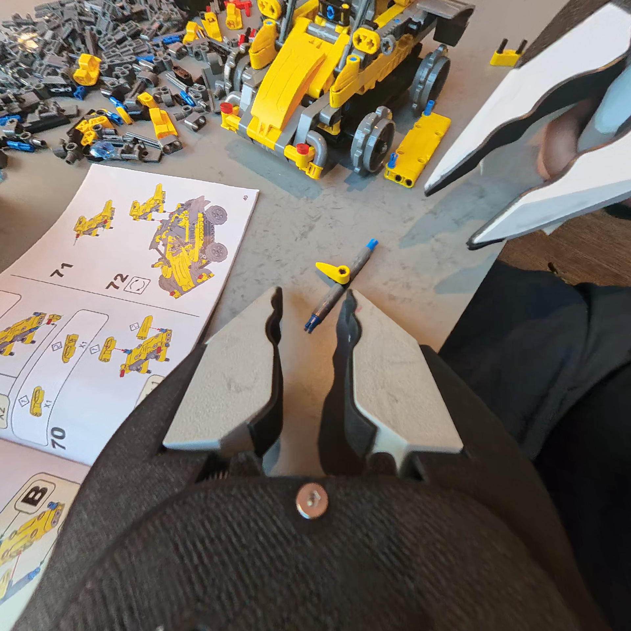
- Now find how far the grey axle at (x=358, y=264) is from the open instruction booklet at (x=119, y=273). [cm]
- 14.6 centimetres
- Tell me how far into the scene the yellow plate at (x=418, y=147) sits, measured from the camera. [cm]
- 19.4 centimetres
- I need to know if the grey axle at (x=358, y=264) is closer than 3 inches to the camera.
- nope
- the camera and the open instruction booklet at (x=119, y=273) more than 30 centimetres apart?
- nope
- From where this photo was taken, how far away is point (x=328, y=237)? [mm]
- 176 millimetres
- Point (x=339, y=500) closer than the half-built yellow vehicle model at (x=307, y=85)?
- yep
